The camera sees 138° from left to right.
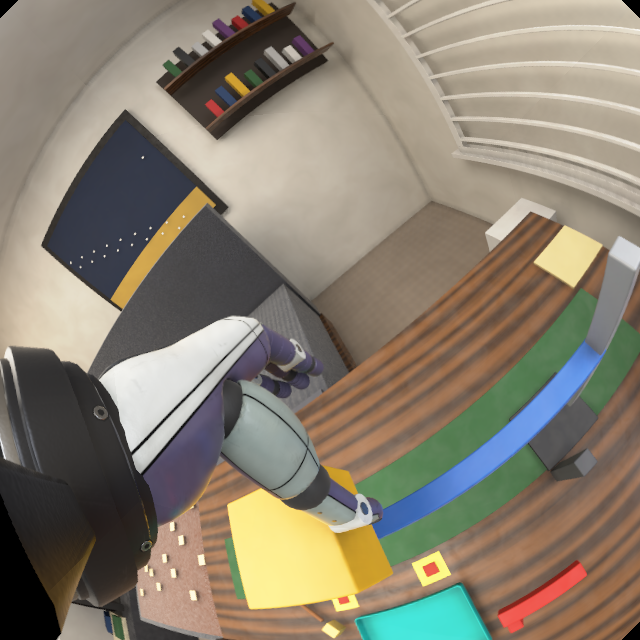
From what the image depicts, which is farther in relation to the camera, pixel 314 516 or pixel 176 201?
pixel 176 201

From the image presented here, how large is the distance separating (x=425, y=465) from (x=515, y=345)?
12.04 inches

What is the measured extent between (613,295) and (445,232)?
6.628 ft

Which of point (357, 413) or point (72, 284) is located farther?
point (72, 284)

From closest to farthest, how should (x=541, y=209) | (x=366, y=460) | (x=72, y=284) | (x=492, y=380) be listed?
(x=492, y=380), (x=366, y=460), (x=541, y=209), (x=72, y=284)

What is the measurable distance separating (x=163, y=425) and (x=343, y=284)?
7.328ft

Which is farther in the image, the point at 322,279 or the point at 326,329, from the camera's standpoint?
the point at 322,279

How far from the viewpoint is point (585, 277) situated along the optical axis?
15.19 inches

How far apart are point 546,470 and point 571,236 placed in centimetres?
56.4

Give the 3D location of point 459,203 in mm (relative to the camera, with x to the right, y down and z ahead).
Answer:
(1116, -932, 1780)

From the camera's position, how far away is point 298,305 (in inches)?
63.22

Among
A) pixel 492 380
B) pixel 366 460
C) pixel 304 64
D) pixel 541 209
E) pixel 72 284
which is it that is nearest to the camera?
pixel 492 380

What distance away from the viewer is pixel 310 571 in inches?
4.03

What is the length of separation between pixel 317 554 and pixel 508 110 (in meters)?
1.524

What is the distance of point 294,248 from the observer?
207.2 cm

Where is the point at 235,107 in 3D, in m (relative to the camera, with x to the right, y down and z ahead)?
(-0.500, -1.256, 1.159)

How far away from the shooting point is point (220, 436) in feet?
0.217

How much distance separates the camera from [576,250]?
1.374ft

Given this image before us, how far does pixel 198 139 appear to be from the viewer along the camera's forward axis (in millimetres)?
1381

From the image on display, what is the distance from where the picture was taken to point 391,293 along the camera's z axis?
1.841 metres

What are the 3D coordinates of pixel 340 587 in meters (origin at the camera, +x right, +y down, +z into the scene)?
(0.011, 0.141, 0.088)

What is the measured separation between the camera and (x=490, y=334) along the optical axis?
0.500 m

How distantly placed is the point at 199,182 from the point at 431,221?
1836mm
